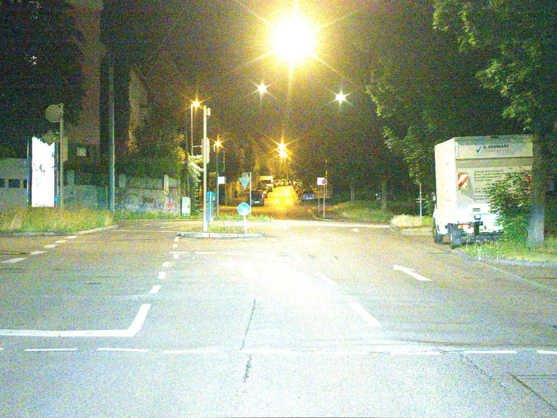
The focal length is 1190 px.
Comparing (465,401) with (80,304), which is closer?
(465,401)

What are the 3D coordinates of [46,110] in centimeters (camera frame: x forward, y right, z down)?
(4836, -936, -396)

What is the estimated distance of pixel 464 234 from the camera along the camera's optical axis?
3290 cm

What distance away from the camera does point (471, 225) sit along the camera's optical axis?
31224mm

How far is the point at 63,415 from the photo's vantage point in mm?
8205

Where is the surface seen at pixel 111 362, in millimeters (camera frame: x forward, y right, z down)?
(10859, -1517, 1379)

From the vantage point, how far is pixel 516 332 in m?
13.5

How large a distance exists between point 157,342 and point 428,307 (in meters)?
5.37

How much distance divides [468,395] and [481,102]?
34111 mm

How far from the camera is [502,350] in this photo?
1175 centimetres

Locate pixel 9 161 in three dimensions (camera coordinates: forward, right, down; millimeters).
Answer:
(63207, -14197, -2489)

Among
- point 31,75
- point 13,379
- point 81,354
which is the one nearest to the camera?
point 13,379

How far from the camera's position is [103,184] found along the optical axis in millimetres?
68213

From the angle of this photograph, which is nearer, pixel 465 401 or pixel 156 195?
pixel 465 401

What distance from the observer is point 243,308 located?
15.8m

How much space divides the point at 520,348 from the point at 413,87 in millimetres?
31858

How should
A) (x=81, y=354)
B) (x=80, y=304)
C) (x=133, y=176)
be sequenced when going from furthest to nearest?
(x=133, y=176) → (x=80, y=304) → (x=81, y=354)

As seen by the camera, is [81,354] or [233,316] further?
[233,316]

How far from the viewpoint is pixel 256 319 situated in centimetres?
1458

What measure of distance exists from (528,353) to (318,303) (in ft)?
18.6

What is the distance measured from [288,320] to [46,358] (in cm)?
419

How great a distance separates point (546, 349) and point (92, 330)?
16.2 ft

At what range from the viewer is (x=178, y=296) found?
17309mm
